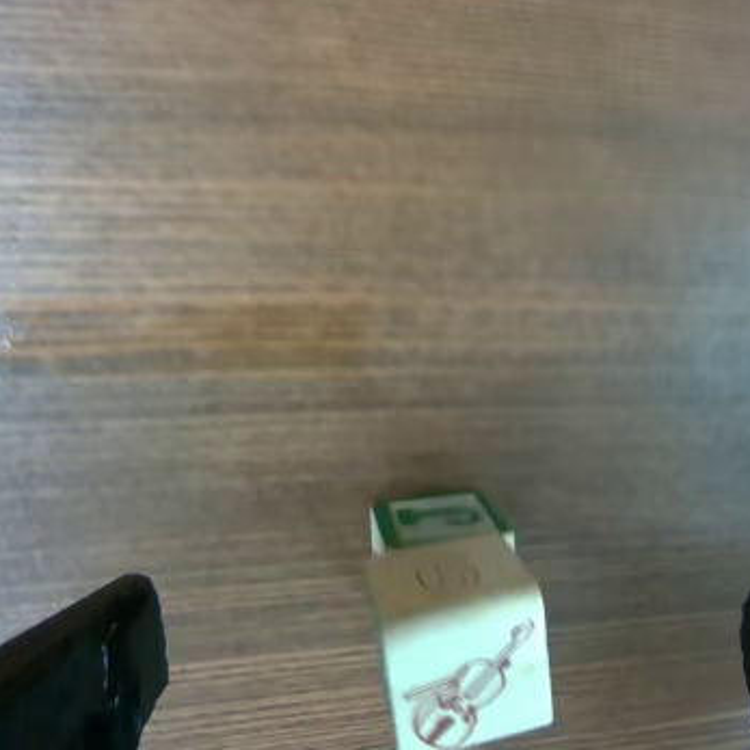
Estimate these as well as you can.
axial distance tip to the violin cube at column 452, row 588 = 3 cm
